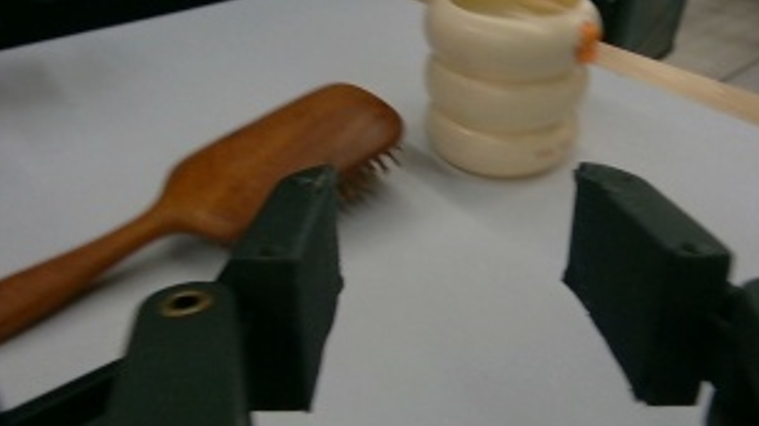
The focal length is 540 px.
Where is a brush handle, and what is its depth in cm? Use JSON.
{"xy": [21, 300], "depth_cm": 24.4}
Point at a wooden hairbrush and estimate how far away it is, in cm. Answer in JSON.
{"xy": [334, 128], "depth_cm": 29.4}
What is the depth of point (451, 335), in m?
0.249
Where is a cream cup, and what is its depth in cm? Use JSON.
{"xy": [511, 26], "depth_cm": 28.5}
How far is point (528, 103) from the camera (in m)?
0.309
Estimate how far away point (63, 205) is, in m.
0.322
